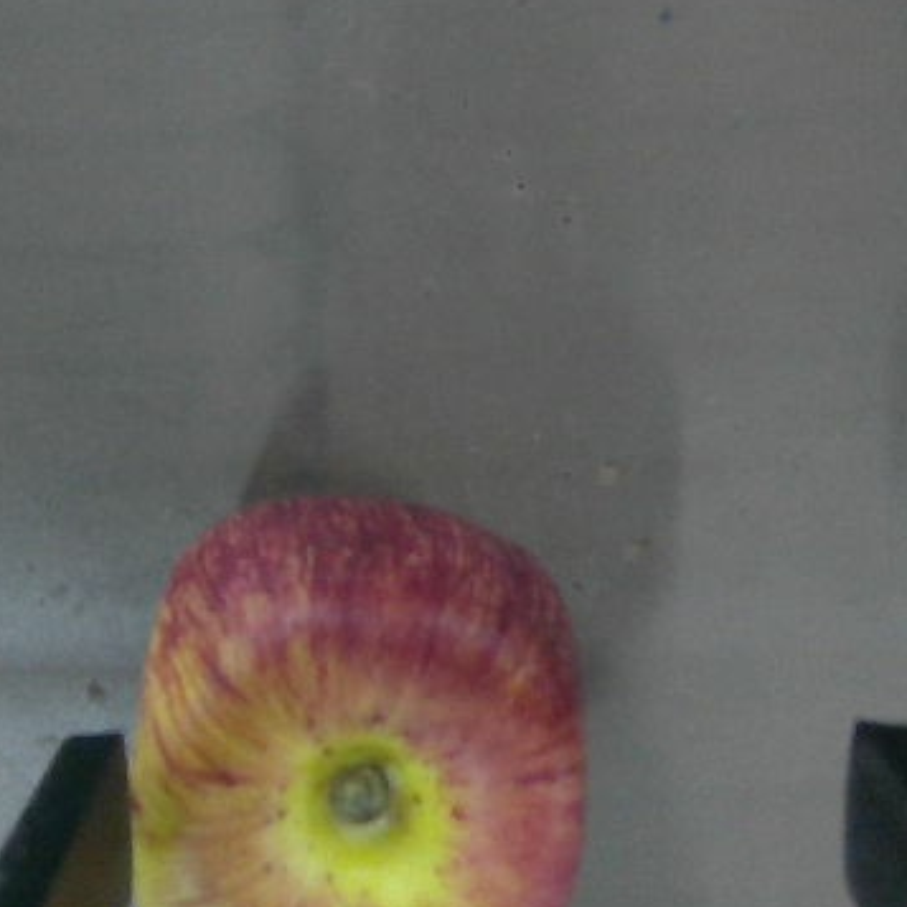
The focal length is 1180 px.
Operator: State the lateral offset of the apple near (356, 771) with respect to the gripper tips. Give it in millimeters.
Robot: Around 16 mm left.
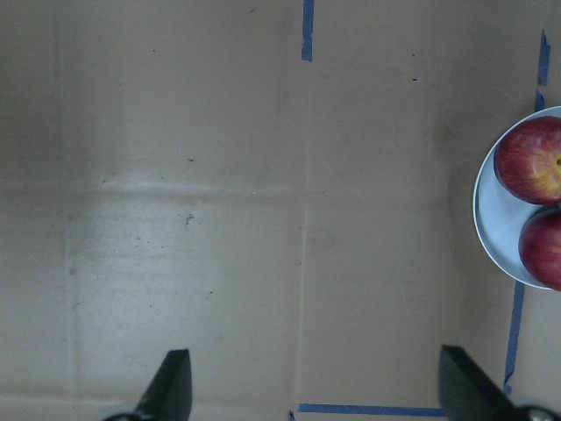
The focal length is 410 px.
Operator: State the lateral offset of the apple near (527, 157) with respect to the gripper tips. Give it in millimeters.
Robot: Around 197 mm right.
